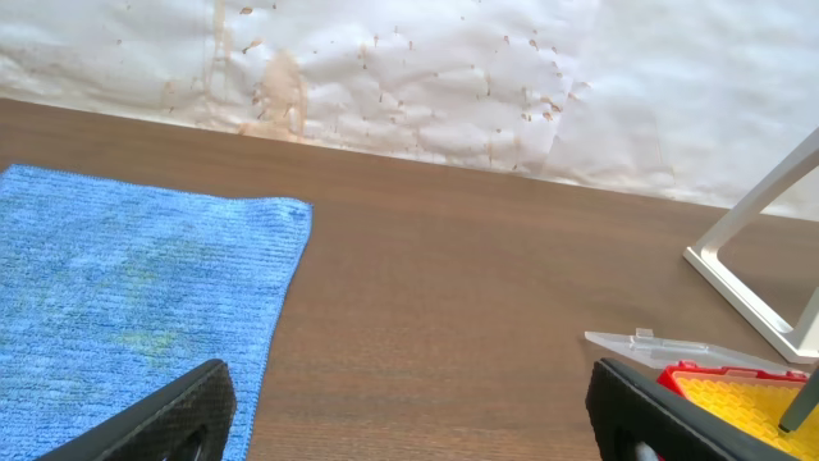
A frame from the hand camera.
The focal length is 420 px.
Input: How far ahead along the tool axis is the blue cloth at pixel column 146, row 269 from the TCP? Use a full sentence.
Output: The fingertips would draw even with the blue cloth at pixel column 146, row 269 after a forward move of 19.6 cm.
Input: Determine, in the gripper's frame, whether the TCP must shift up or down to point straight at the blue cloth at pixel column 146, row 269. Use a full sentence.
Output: In the gripper's own frame, pointing straight at the blue cloth at pixel column 146, row 269 requires the gripper to move down.
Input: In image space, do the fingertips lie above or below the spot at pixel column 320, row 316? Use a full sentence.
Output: The fingertips appear below the spot at pixel column 320, row 316 in the image.
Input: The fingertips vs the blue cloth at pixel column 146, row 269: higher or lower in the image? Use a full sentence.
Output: The fingertips are lower in the image.
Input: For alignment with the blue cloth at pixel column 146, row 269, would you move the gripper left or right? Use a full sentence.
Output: The blue cloth at pixel column 146, row 269 lies to the gripper's left.
